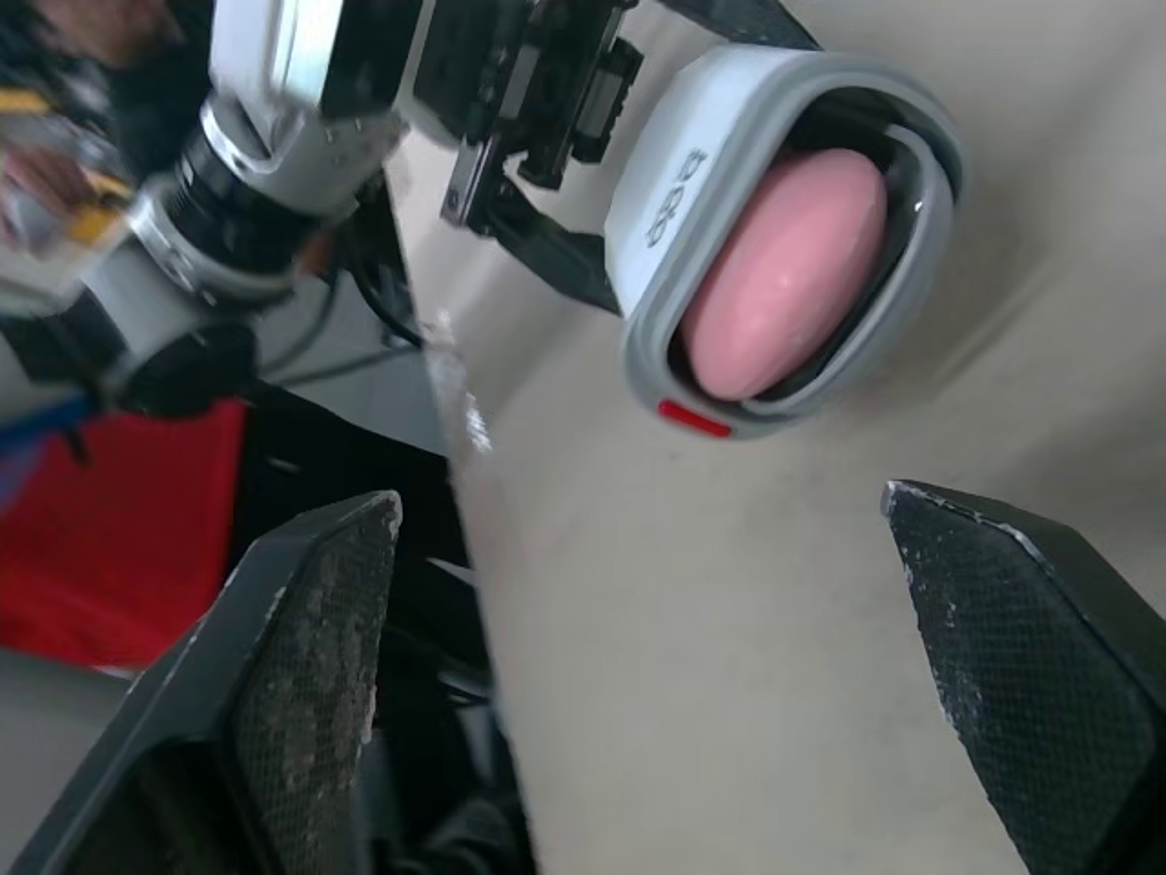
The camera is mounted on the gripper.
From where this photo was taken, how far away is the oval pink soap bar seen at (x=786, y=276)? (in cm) 12 cm
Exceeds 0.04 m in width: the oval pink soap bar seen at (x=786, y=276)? no
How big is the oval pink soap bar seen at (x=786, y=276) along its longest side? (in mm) 48 mm
